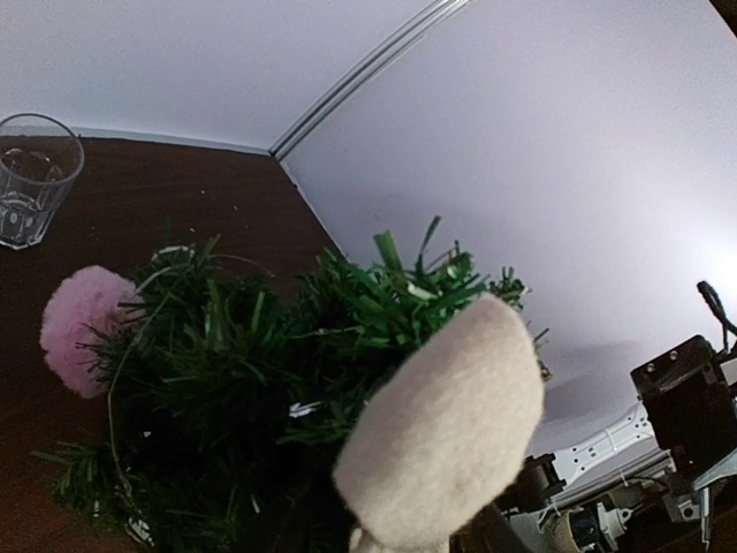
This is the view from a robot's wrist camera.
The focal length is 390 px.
> From where this photo was taken, how far away is point (199, 142)?
A: 56.2 centimetres B: 39.1 centimetres
A
> Which is farther away in this picture, point (500, 171) or point (434, 362)?
A: point (500, 171) B: point (434, 362)
A
> What depth would a depth sensor at the camera report for point (494, 247)?
A: 47.6 centimetres B: 69.8 centimetres
B
> Distance of point (53, 248) from the lens?
A: 15.8 centimetres B: 44.6 centimetres C: 26.6 centimetres D: 75.0 centimetres
C
> What's the z-distance of point (554, 489) from the camera?
A: 22.0 centimetres B: 48.7 centimetres C: 32.7 centimetres
B
